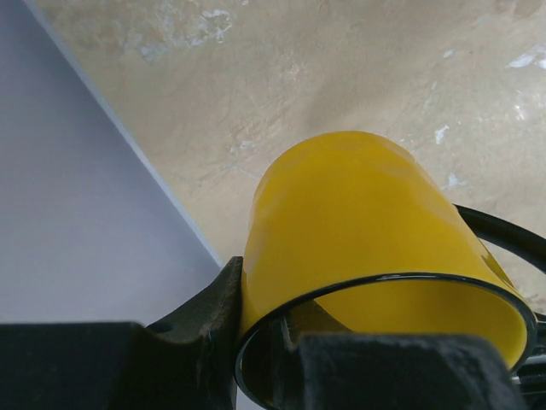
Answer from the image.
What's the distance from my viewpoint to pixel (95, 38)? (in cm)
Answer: 24 cm.
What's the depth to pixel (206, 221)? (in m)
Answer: Pixel (206, 221) sits about 0.31 m away.
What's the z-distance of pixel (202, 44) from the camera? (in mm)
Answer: The depth is 228 mm.
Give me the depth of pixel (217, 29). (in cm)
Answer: It's 22 cm away.
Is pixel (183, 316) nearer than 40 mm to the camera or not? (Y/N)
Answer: N
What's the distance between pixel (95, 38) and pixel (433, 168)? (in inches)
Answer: 10 in or so.
